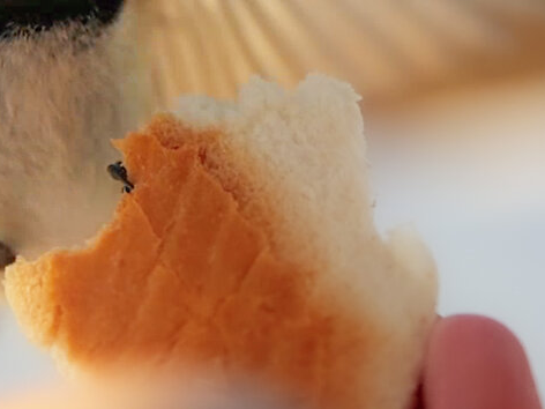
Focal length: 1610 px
1. What's the distance from my viewpoint to the piece of bread seen at x=251, y=270?
0.179 meters
2. Could you tell me the width of the piece of bread seen at x=251, y=270?
0.037 meters
